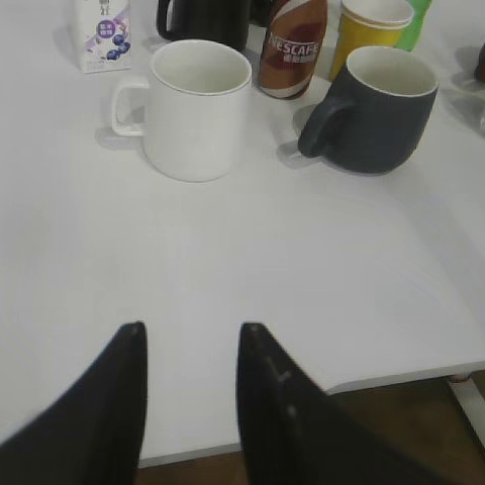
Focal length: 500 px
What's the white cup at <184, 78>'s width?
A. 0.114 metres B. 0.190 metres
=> A
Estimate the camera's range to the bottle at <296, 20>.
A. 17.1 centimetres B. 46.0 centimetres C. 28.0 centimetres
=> B
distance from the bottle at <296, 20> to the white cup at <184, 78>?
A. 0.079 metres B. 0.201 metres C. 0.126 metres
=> C
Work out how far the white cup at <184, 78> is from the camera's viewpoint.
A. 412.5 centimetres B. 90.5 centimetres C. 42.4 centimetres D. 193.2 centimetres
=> C
